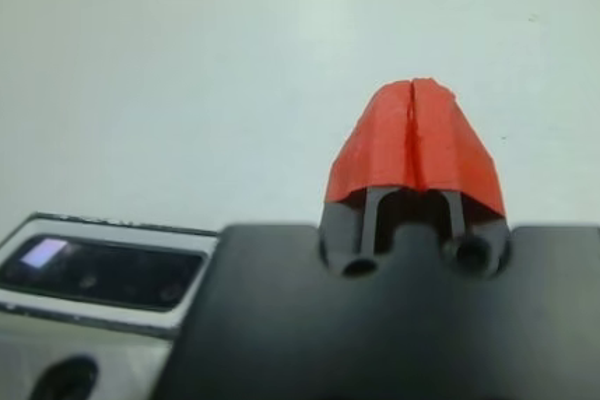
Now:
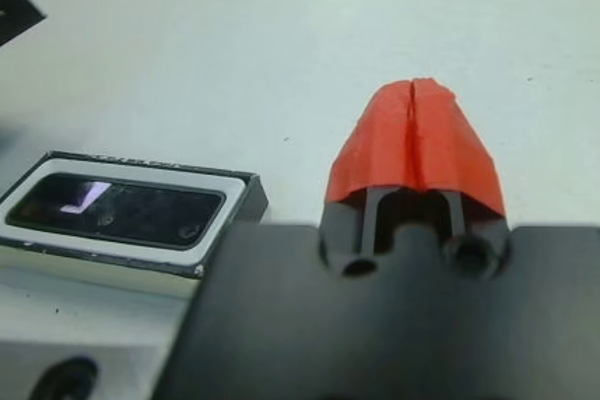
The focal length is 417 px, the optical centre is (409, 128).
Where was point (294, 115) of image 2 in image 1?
[276, 172]
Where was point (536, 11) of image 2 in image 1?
[507, 70]
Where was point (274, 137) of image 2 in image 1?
[257, 195]
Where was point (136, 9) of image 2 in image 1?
[123, 65]
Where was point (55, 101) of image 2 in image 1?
[38, 158]
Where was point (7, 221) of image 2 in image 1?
out of view
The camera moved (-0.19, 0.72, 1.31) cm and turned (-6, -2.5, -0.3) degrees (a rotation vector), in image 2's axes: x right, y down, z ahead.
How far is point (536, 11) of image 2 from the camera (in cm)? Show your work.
Match in image 1: (507, 70)
Lens distortion: small
Corrected for the turn = (507, 70) rotated by (6, 2.5, 0.3) degrees = (529, 24)
Parallax in y = 24 − 11 = 13 px
Pixels from centre = 24 − 128 = -104 px
Depth = (focal length × move down − pixels from centre × move ahead) / parallax = (417 × 0.72 − (-104) × 1.31) / 13 = (300.24 − (-136.24)) / 13 = 436.48 / 13 = 33.6 cm
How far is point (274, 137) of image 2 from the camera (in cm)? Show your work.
Match in image 1: (257, 195)
Lens distortion: small
Corrected for the turn = (257, 195) rotated by (6, 2.5, 0.3) degrees = (279, 149)
Parallax in y = 149 − 137 = 12 px
Pixels from centre = 149 − 128 = 21 px
Depth = (focal length × move down − pixels from centre × move ahead) / parallax = (417 × 0.72 − 21 × 1.31) / 12 = (300.24 − 27.51) / 12 = 272.73 / 12 = 22.7 cm
